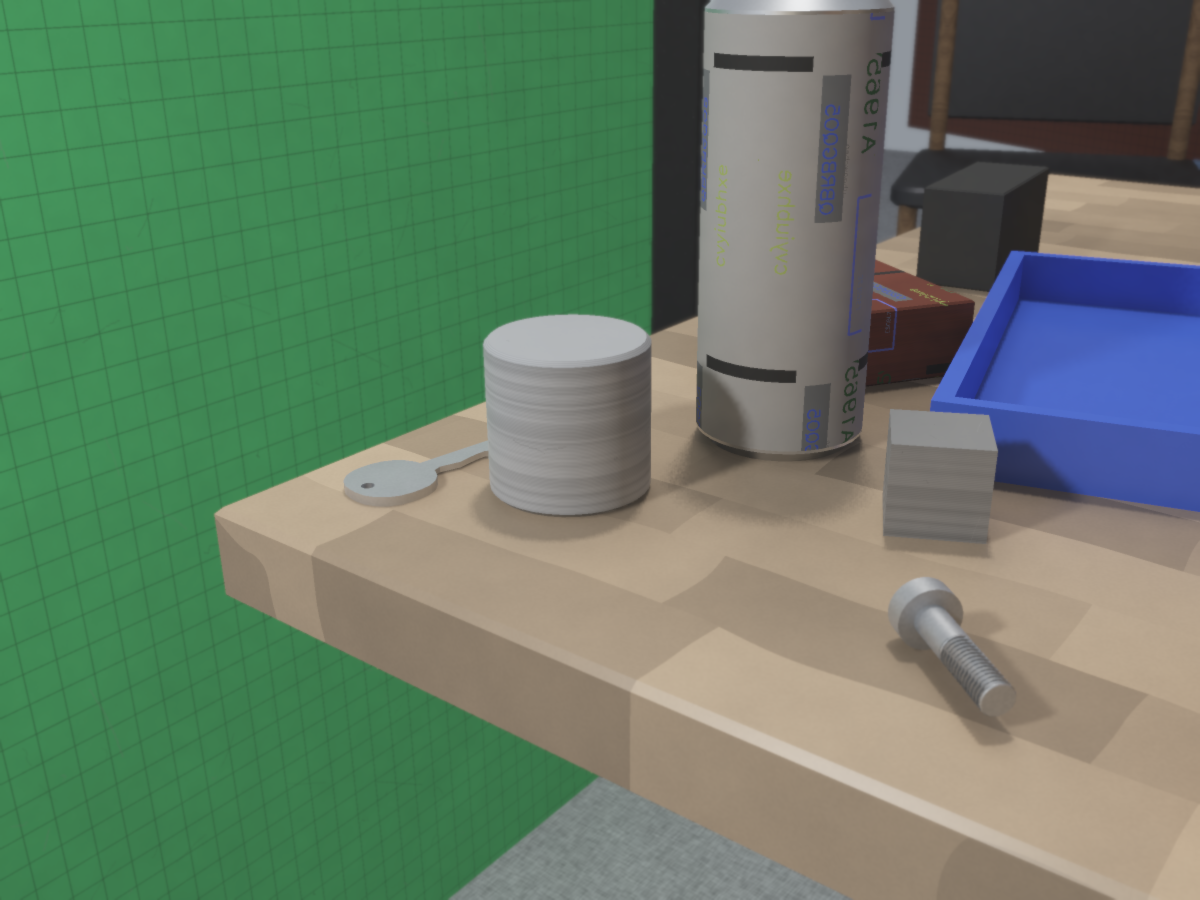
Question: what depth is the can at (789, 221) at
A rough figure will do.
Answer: 336 mm

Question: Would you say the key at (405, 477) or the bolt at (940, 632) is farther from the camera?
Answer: The key

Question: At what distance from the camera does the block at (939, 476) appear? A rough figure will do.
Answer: 311 mm

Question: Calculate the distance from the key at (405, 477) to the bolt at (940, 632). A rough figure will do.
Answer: 165 mm

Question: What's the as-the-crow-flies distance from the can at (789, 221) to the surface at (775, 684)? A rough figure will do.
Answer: 140 mm

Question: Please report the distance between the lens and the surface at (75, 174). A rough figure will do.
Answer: 647 mm

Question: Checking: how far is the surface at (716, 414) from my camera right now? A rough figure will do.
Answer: 370 mm

